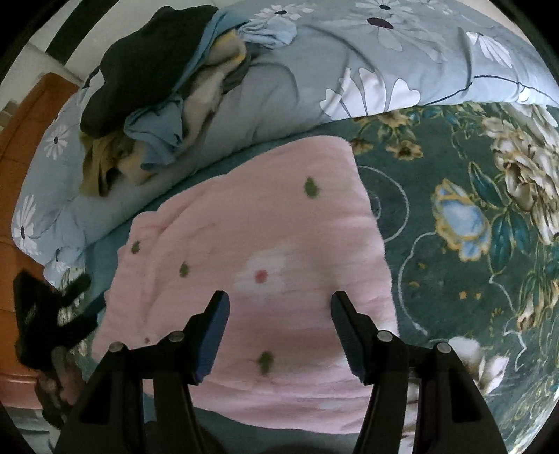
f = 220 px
How much more distant from the viewpoint is the point at [385, 186] than the point at [254, 226]? [centimeters]

about 3.5 centimeters

How much more distant from the viewpoint is the point at [290, 184] than the point at [339, 294]? [centimeters]

about 5.0 centimeters

How much more distant from the viewpoint is the point at [282, 74] than the point at [303, 182]? [centimeters]

about 6.4 centimeters

